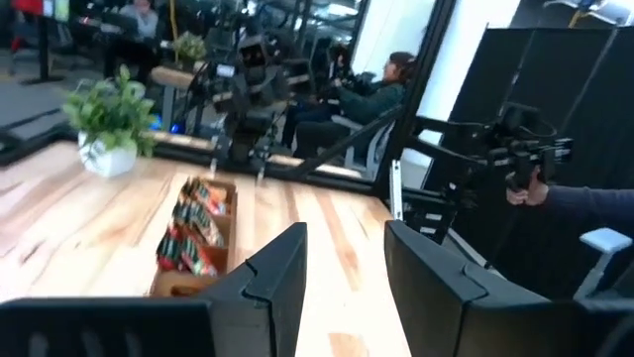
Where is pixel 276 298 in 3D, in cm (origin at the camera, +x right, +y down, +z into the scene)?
(-0.8, 2.3, 6.3)

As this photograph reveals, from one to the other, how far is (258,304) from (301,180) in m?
0.739

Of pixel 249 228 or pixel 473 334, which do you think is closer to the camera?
pixel 473 334

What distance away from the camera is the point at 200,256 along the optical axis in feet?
1.181

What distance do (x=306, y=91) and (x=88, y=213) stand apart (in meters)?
0.394

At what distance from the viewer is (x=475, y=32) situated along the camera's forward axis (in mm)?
2672

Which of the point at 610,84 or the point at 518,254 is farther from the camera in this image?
the point at 518,254

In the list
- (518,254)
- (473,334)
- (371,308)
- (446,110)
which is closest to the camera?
(473,334)

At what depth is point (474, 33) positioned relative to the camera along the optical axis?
8.794 feet

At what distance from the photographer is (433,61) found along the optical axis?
2.376 ft

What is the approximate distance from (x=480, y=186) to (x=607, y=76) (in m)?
1.256

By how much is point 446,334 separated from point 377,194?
2.571 ft

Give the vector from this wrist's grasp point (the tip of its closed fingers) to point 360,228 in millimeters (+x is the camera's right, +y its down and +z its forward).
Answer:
(74, 76, 541)

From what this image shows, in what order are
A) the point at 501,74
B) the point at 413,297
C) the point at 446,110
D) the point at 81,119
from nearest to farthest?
1. the point at 413,297
2. the point at 81,119
3. the point at 501,74
4. the point at 446,110

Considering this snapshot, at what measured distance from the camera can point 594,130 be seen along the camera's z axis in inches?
61.84

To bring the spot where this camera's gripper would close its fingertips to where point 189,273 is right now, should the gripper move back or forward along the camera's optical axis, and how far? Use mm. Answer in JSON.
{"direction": "forward", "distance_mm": 211}

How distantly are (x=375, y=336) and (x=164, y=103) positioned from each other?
2065 mm

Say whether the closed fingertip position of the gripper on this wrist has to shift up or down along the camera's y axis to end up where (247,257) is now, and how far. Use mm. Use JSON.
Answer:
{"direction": "down", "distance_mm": 91}

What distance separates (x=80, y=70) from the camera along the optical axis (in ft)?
11.747

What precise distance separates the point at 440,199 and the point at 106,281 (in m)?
0.811

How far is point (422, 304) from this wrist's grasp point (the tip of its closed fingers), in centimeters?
3.8

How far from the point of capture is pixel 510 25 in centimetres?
233.1

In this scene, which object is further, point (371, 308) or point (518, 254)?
point (518, 254)

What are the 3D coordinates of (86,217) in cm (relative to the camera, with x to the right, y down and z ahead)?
(-32.9, 5.1, 45.0)

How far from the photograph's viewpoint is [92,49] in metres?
3.498

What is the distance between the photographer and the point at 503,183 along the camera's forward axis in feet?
2.912

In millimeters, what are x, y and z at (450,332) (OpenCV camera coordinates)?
(26, 30, 64)
